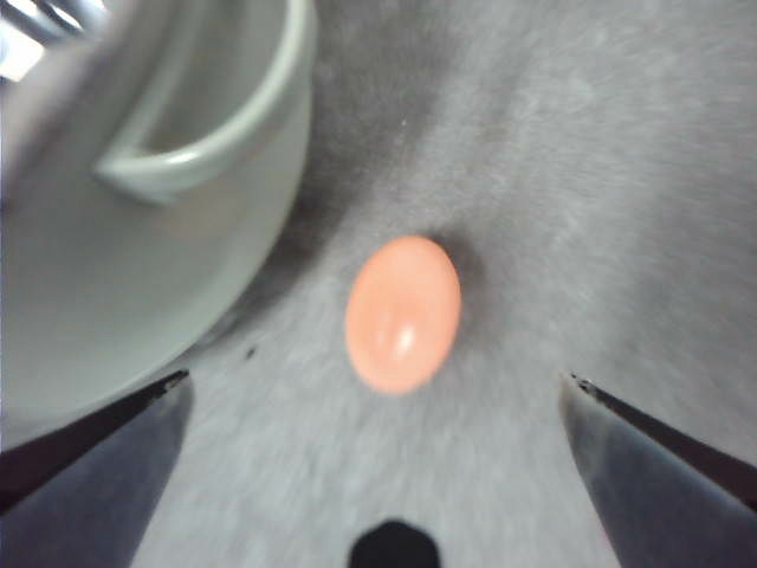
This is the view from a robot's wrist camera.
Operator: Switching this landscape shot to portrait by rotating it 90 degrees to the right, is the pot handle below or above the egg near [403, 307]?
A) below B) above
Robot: B
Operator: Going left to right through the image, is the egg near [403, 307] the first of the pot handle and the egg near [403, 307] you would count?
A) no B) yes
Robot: A
